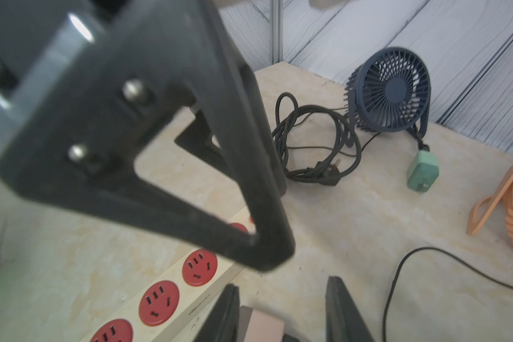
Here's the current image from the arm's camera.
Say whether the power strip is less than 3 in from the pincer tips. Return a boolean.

false

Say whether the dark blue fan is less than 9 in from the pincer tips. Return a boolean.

false

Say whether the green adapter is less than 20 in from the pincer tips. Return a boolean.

true

